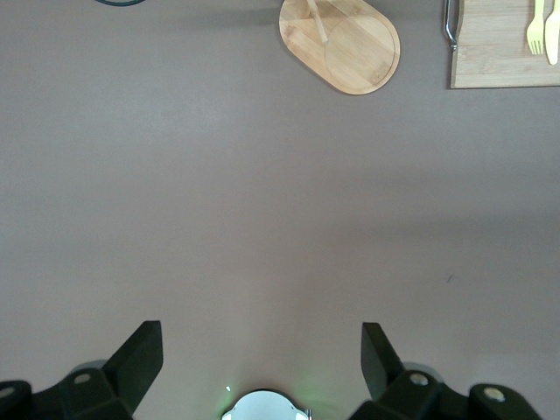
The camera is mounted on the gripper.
how far between the surface at [375, 122] and the surface at [331, 349]
=> around 46.6 centimeters
i need the depth for the surface at [331, 349]
=> around 71.0 centimeters
What margin of depth does the surface at [80, 351] have over the surface at [264, 106]?
=> around 11.6 centimeters
Using depth, how far is the surface at [370, 306] from the surface at [388, 289]?
=> around 5.2 centimeters
I want to know how far the surface at [370, 306] is from the camera.
=> around 68.7 centimeters
camera to the surface at [375, 122] distance pls
=> around 60.8 centimeters
What's the range from the camera to the surface at [115, 76]?
=> around 59.8 centimeters
How far is the surface at [80, 351] to the surface at [115, 76]?
=> around 57.0 centimeters
